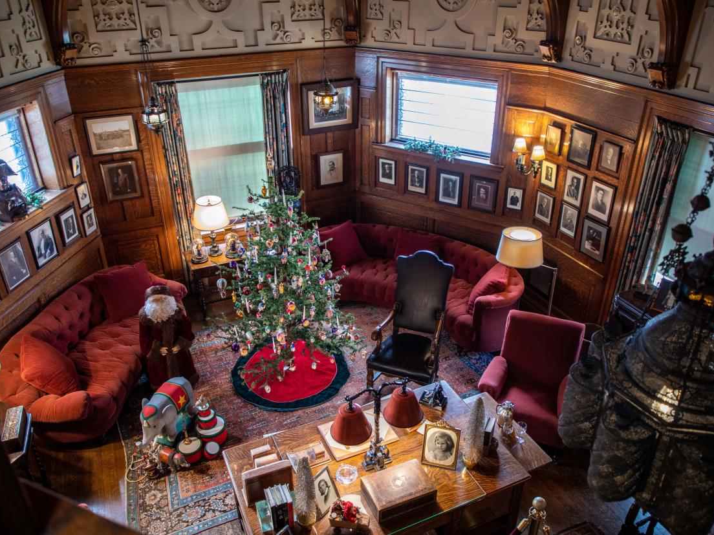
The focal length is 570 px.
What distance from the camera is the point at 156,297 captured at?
5.13 metres

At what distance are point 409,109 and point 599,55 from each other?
2577 millimetres

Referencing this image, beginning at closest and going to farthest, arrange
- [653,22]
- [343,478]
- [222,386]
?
[343,478]
[653,22]
[222,386]

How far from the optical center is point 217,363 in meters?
6.05

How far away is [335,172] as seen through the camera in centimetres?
785

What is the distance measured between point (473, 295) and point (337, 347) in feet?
5.13

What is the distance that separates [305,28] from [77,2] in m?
2.51

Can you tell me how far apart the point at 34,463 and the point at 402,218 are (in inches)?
204

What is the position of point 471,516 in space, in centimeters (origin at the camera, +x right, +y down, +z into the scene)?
(75, 163, 372)

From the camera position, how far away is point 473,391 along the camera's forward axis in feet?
18.3

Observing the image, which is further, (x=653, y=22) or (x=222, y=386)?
(x=222, y=386)

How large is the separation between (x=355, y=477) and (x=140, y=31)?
5.13 meters

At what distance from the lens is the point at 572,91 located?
19.0ft

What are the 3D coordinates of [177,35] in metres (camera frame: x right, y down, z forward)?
(-1.99, -2.58, 6.29)

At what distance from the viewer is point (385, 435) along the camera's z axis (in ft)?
13.1

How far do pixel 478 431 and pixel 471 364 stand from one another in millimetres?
2427

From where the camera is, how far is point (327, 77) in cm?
728

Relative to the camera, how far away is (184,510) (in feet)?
14.3

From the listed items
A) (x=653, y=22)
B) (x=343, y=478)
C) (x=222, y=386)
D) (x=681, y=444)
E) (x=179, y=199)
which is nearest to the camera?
(x=681, y=444)

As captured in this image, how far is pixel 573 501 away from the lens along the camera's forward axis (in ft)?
14.6

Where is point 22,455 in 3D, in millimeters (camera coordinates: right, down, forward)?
(-2384, 1341, 4040)

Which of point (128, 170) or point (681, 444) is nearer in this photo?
point (681, 444)
